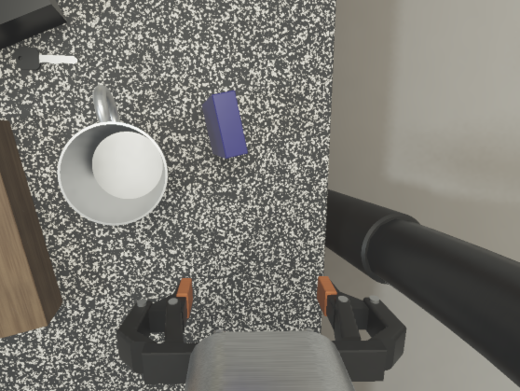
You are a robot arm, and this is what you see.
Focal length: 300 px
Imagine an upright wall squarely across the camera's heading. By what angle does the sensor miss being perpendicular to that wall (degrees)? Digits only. 20
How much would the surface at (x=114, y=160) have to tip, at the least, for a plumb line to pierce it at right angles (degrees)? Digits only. 0
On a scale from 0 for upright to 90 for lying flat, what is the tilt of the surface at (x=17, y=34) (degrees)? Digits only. 0
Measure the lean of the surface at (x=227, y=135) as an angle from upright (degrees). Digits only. 89
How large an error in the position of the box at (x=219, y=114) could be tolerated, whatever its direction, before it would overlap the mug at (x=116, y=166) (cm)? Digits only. 4.7
